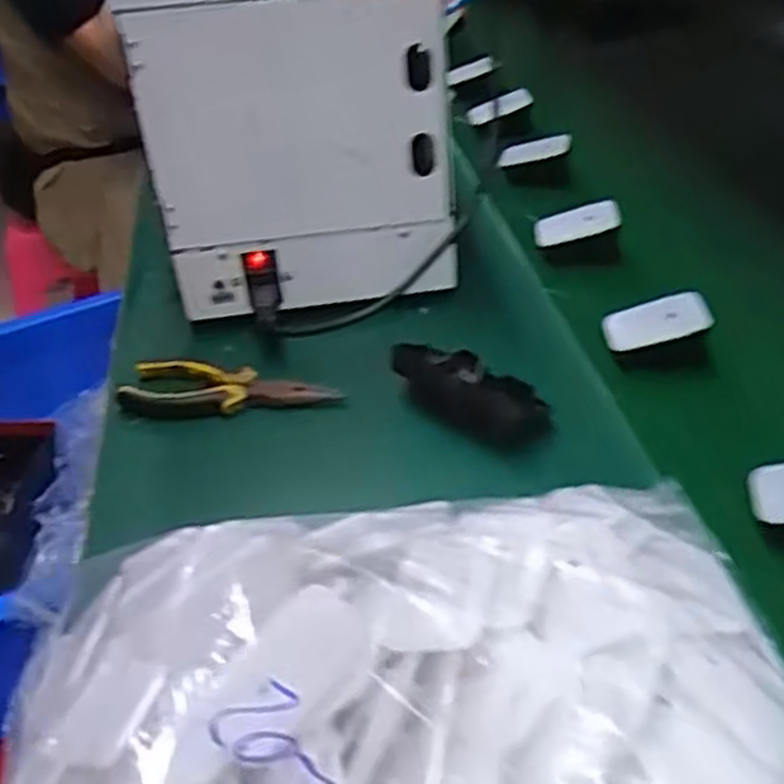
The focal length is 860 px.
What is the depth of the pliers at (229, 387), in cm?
60.5
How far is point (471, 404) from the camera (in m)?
0.56
